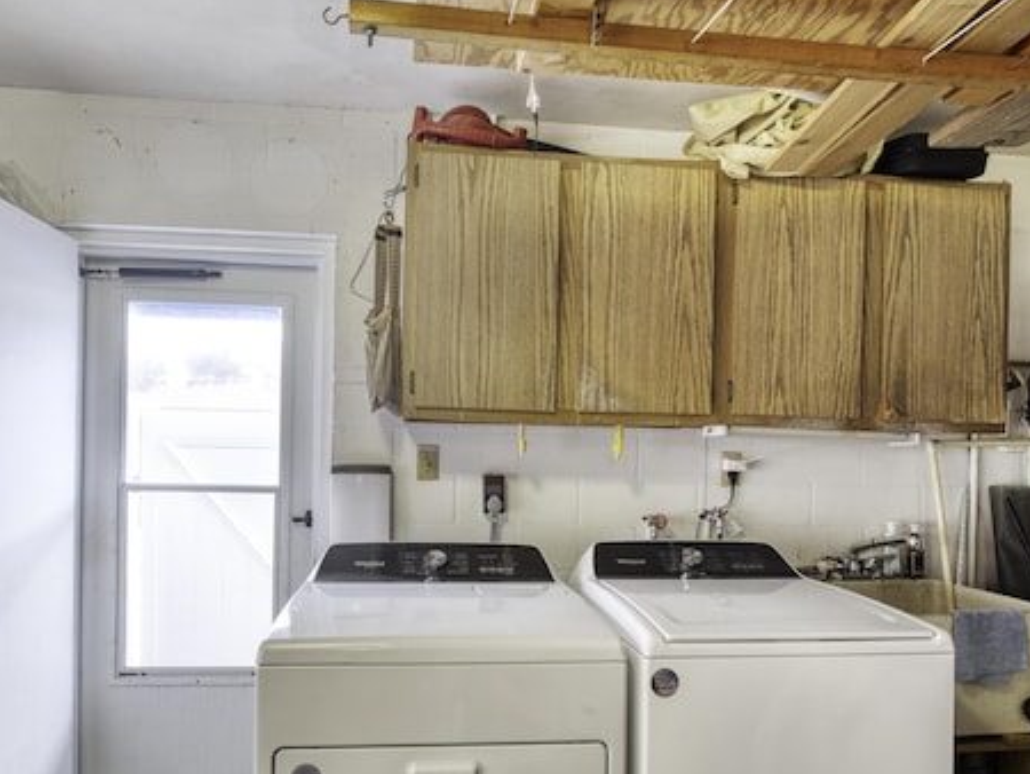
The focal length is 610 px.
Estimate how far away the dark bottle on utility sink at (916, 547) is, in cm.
208.8
